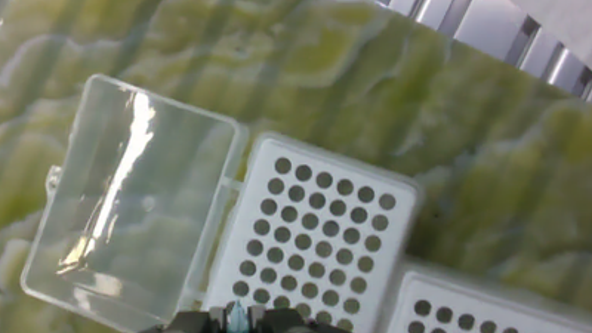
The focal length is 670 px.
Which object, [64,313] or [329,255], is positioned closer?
[329,255]

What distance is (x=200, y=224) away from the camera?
0.374 m

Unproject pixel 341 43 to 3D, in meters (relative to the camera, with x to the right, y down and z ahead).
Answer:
(0.025, -0.068, 0.372)

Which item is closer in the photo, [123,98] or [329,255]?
[329,255]

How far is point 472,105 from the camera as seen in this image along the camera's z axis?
0.374m

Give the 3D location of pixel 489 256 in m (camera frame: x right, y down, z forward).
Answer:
(0.105, 0.049, 0.378)

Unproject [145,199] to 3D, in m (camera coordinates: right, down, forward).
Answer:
(-0.085, 0.019, 0.375)

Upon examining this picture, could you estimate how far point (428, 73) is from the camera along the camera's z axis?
373mm

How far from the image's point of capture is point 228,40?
14.59 inches

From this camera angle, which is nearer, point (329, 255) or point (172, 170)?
point (329, 255)

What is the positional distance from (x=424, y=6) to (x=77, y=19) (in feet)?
0.638

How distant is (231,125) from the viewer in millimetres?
372

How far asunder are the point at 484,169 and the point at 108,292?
0.724 feet

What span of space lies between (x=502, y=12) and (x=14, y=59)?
0.275m

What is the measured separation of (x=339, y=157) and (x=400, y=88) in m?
0.069

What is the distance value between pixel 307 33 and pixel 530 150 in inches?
5.41

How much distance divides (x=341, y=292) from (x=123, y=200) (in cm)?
13.6

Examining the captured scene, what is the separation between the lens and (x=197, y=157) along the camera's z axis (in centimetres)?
37.3

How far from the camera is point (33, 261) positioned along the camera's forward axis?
37.6 centimetres

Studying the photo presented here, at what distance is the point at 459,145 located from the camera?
14.76 inches

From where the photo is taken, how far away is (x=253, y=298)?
32.2 centimetres
